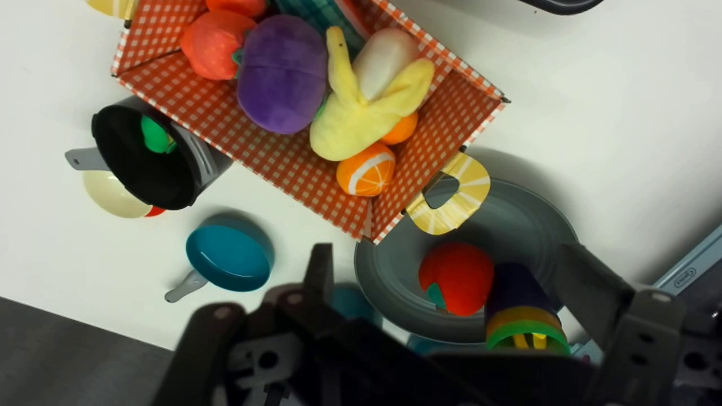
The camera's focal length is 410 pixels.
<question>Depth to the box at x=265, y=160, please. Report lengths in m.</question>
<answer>0.372 metres.</answer>
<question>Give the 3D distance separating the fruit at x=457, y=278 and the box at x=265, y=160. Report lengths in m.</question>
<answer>0.229 metres.</answer>
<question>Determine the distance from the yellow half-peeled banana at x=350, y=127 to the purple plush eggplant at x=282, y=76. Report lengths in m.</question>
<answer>0.063 metres.</answer>
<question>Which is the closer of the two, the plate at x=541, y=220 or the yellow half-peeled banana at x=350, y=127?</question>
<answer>The yellow half-peeled banana.</answer>
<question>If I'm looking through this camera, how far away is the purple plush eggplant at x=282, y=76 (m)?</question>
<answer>0.295 metres.</answer>
